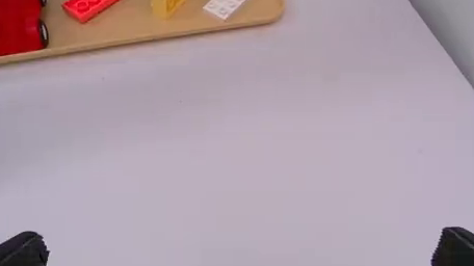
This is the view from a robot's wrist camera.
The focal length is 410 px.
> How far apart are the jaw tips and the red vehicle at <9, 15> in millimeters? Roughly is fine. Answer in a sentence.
Measured from the fingertips, the red vehicle at <9, 15> is 413 mm away.
